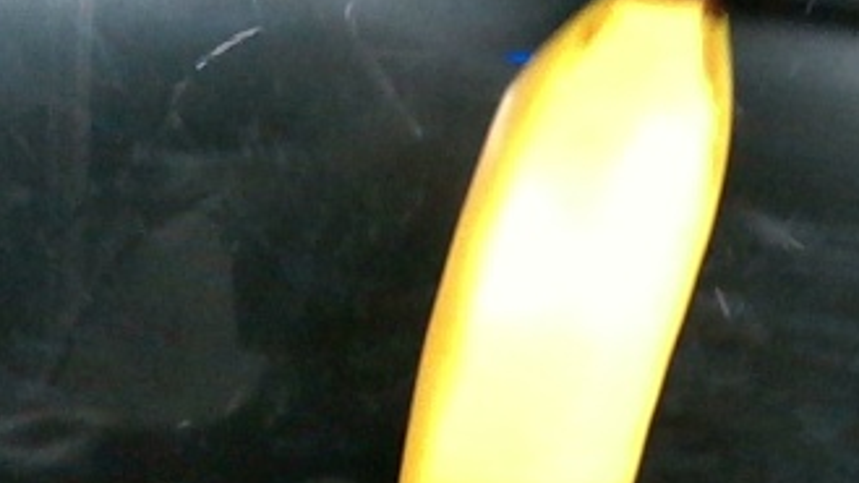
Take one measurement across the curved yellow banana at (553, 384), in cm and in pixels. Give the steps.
Physical span: about 3.3 cm
Edges: (421, 369), (657, 396)
Span in pixels = sqrt((657 - 421)^2 + (396 - 369)^2) = 238 px
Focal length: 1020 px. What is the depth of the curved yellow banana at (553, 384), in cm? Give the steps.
Depth = focal length * physical span / span in pixels = 1020 * 3.3 / 238 = 14.1 cm
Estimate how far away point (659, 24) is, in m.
0.138
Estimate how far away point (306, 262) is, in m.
0.175
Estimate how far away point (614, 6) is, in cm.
14.0
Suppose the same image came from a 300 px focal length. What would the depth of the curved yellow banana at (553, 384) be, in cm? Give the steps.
Depth = focal length * physical span / span in pixels = 300 * 3.3 / 238 = 4.2 cm
